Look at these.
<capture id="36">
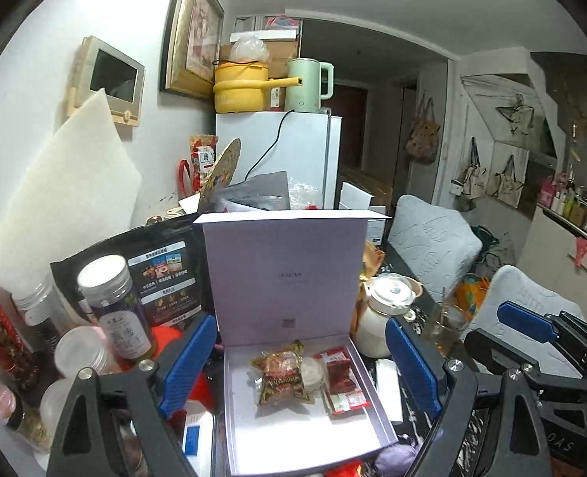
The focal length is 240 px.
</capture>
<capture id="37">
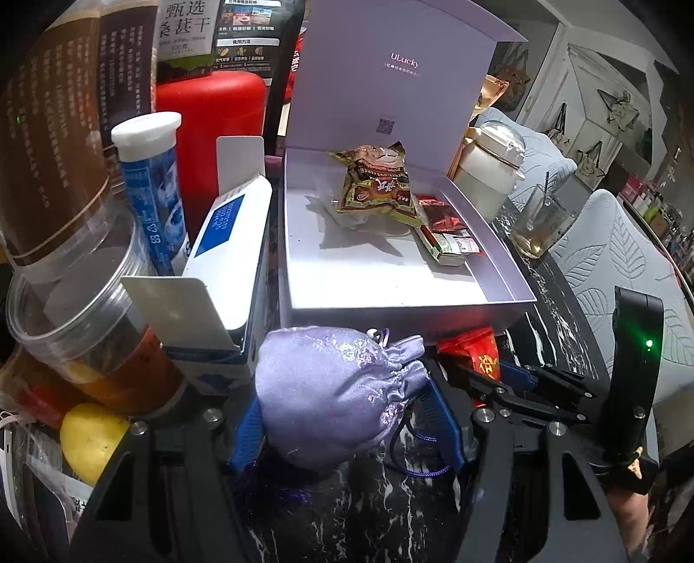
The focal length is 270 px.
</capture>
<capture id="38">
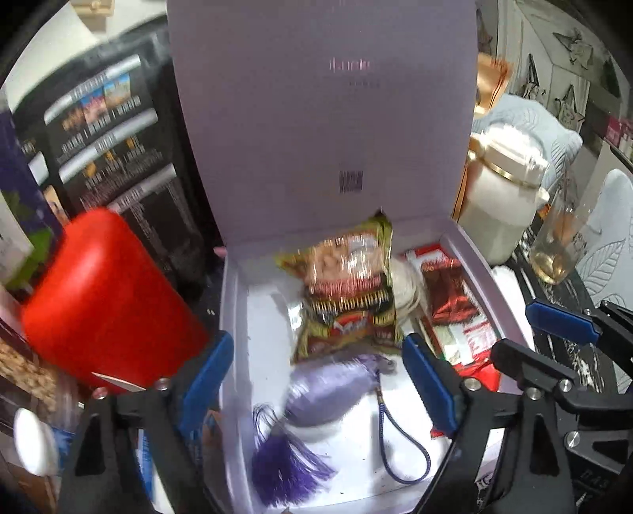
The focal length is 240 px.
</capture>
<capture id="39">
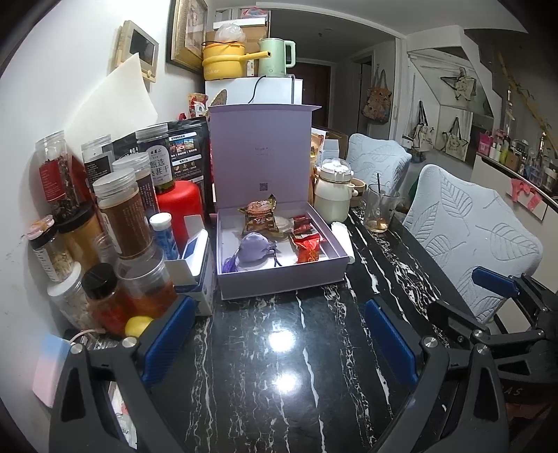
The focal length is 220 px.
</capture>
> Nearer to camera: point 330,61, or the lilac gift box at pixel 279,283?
lilac gift box at pixel 279,283
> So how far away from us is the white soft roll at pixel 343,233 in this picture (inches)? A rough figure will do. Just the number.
19
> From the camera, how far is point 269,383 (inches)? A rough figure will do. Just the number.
9
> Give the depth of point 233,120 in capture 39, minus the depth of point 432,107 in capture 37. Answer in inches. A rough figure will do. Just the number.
6
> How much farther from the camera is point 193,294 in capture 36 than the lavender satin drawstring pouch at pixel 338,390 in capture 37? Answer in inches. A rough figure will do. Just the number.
9
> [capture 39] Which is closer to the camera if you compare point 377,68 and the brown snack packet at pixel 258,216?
brown snack packet at pixel 258,216
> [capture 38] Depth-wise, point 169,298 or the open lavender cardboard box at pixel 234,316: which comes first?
point 169,298
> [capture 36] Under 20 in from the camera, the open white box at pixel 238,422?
yes
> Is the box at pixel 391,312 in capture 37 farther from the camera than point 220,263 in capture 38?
no
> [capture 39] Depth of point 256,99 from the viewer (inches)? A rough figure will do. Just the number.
37
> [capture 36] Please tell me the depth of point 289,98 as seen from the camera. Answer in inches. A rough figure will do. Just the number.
34
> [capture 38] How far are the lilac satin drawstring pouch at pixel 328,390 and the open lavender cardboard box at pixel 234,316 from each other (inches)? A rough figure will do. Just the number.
4
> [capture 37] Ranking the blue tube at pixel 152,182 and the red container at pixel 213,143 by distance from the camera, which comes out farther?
red container
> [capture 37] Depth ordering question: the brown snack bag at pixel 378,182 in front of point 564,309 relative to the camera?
yes
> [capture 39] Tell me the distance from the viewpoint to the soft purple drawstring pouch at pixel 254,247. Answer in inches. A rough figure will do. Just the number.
15
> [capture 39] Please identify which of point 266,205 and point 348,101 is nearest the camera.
point 266,205
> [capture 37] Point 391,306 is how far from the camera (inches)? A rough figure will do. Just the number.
6
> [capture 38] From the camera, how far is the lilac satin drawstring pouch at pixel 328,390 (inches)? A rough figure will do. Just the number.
5
